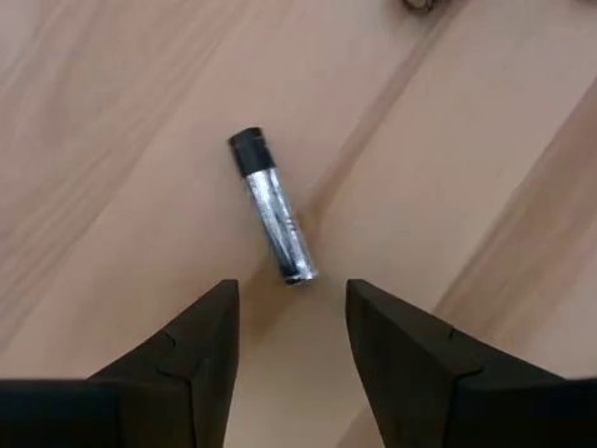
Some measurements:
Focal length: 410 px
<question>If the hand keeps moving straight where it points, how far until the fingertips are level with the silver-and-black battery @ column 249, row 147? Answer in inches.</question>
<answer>0.5</answer>
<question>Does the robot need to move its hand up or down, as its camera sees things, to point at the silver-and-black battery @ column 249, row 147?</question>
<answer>up</answer>
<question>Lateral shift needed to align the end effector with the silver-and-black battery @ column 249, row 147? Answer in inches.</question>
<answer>0.5 left</answer>
